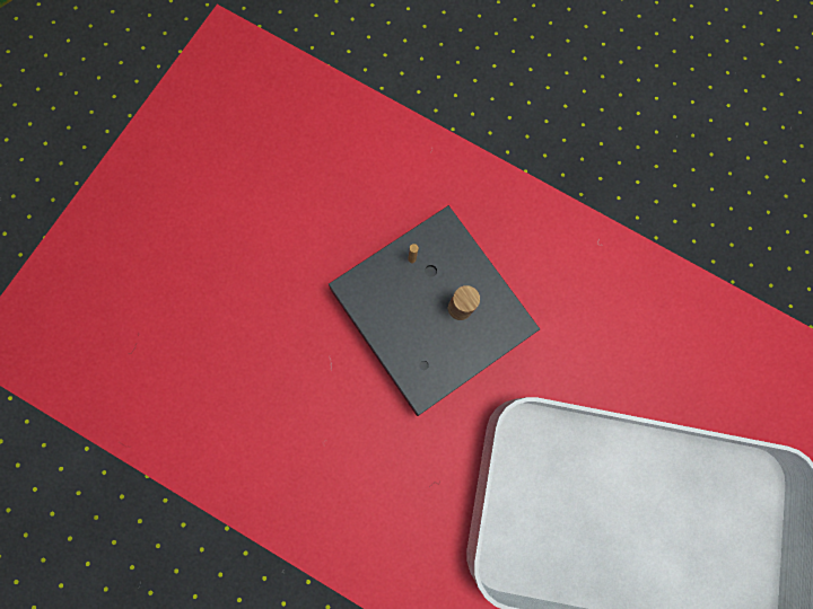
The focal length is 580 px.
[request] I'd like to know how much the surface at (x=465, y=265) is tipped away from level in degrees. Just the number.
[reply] 0
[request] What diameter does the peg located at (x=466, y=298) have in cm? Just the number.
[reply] 1.7
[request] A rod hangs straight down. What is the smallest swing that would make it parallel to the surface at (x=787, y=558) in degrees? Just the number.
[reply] 0
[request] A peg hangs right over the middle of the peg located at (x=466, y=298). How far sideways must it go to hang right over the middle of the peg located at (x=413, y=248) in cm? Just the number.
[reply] 4.7
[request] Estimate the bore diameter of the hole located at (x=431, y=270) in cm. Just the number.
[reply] 0.9
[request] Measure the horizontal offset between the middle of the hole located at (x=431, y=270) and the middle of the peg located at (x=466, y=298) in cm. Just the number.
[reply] 3.2
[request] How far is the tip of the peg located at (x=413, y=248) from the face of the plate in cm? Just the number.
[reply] 2.6
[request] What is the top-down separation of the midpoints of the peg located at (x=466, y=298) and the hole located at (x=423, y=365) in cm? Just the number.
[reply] 4.6
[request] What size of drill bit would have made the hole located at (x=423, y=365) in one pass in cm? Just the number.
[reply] 0.6
